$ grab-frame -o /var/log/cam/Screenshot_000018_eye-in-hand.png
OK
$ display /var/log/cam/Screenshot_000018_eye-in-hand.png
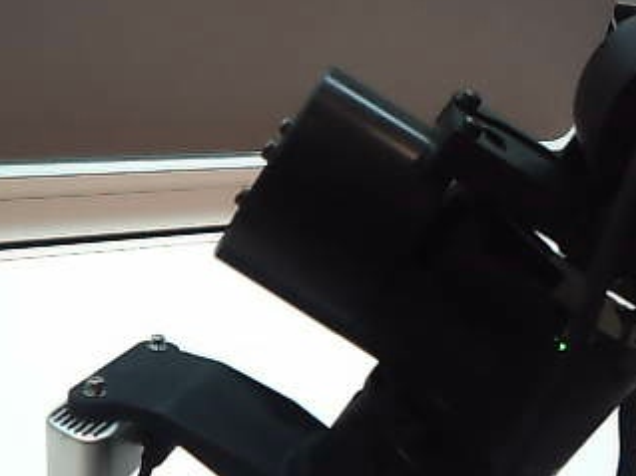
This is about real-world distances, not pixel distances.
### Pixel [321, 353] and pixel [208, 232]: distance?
19.7cm

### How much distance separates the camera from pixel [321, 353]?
65.4cm

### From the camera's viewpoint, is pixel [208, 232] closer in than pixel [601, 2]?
yes

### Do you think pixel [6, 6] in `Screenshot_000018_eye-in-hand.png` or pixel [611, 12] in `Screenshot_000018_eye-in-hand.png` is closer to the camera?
pixel [6, 6] in `Screenshot_000018_eye-in-hand.png`

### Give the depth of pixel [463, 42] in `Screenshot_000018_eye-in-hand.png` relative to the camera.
100.2cm

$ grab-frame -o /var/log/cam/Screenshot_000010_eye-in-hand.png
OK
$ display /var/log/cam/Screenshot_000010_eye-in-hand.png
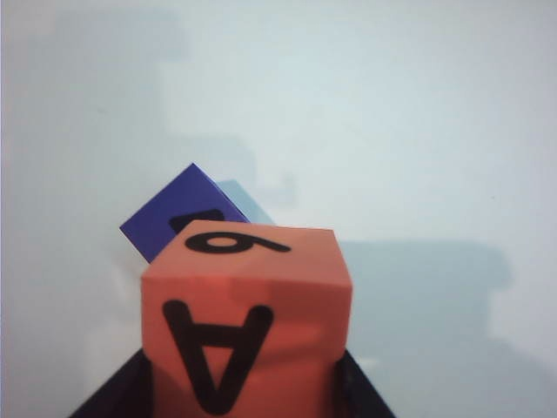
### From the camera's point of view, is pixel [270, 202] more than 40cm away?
no

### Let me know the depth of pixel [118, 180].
25.6cm

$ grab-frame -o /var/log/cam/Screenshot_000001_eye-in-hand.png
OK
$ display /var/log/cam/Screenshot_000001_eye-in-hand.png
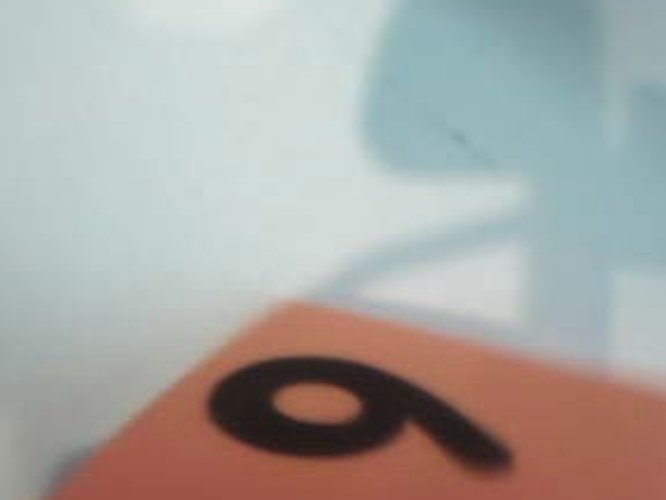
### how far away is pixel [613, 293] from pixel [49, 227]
7.3cm

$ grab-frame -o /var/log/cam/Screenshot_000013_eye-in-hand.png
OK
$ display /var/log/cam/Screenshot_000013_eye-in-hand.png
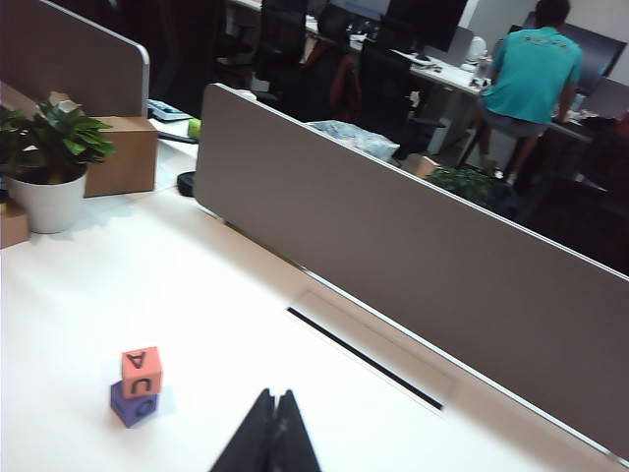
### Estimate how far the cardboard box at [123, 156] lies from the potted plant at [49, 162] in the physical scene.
20.4cm

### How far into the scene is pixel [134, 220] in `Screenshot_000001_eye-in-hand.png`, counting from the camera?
13.9cm

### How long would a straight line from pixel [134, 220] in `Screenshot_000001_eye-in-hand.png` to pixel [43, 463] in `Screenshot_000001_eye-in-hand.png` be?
3.7cm

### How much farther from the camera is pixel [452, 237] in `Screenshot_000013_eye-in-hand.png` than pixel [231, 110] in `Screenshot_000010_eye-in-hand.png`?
57.2cm

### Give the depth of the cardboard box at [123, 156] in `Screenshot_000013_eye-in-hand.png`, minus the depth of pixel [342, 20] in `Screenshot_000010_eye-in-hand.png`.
83.7cm

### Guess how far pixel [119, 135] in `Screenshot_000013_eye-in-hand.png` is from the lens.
106.0cm

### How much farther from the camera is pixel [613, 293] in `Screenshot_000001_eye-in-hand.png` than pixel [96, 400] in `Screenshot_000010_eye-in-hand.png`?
5.6cm

